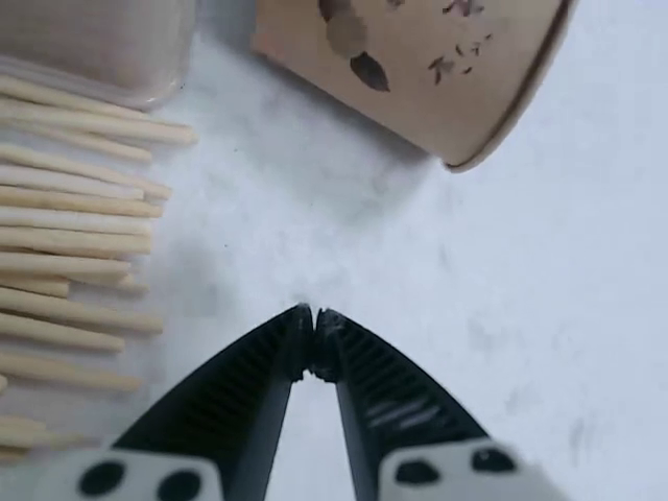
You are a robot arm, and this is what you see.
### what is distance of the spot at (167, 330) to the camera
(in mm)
153 millimetres

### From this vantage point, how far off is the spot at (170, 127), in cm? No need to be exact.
17 centimetres

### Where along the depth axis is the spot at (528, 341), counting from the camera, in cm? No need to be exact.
20 centimetres

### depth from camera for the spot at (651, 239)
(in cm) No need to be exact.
24 centimetres

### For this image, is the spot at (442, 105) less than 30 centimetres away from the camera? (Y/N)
Y

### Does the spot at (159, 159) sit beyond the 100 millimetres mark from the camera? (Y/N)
Y

